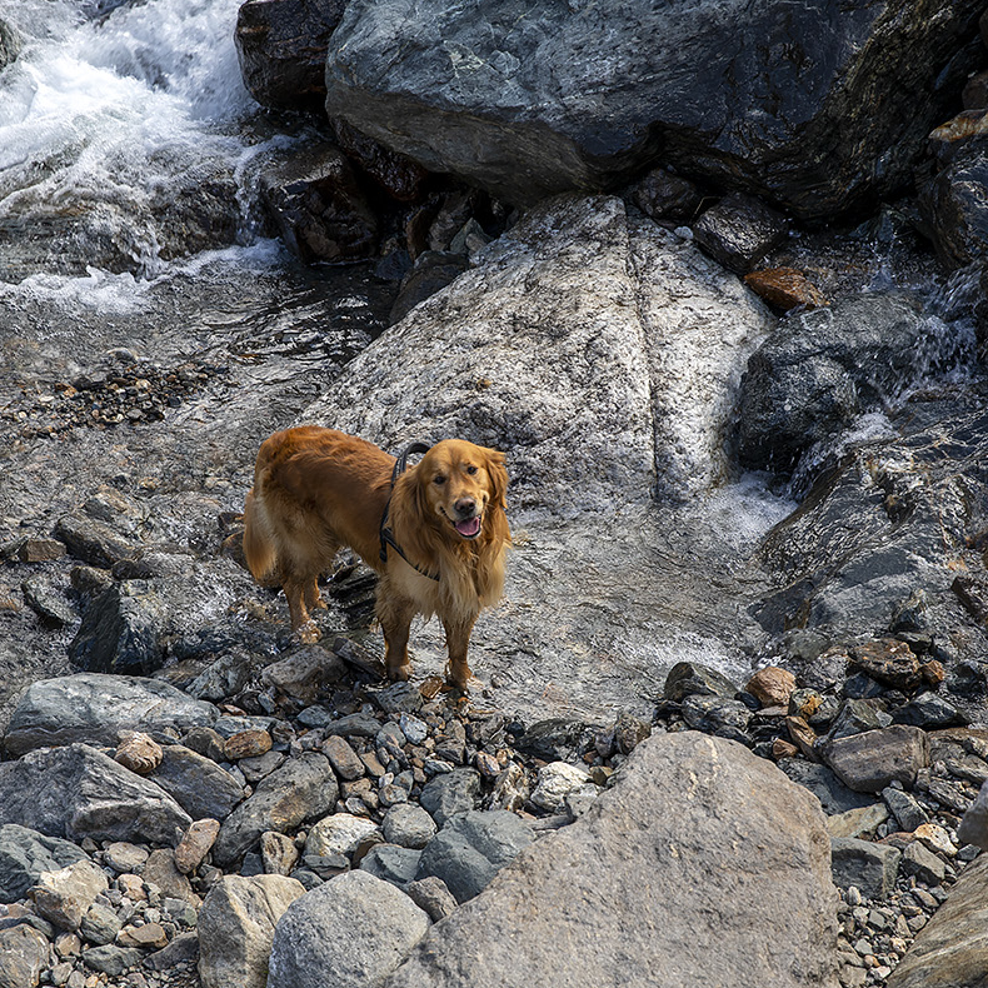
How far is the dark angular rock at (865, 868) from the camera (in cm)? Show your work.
Edges: (831, 864), (900, 864)
Real size ≈ 23.9 cm
Size in pixels = 900 - 831 = 69 px
Focal length ≈ 1100 px
Distance = focal length * real size / size in pixels = 1100 * 23.9 / 69 = 381.0 cm
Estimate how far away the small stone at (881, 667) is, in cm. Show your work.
Edges: (854, 648), (917, 684)
Real size ≈ 33.7 cm
Size in pixels = sqrt((917 - 854)^2 + (684 - 648)^2) = 73 px
Distance = focal length * real size / size in pixels = 1100 * 33.7 / 73 = 507.8 cm
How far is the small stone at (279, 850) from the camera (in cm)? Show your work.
Edges: (279, 832), (279, 874)
Real size ≈ 15.9 cm
Size in pixels = 874 - 832 = 42 px
Distance = focal length * real size / size in pixels = 1100 * 15.9 / 42 = 416.4 cm
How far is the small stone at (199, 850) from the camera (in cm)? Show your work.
Edges: (211, 818), (179, 871)
Real size ≈ 23.6 cm
Size in pixels = sqrt((211 - 179)^2 + (871 - 818)^2) = 62 px
Distance = focal length * real size / size in pixels = 1100 * 23.6 / 62 = 418.7 cm
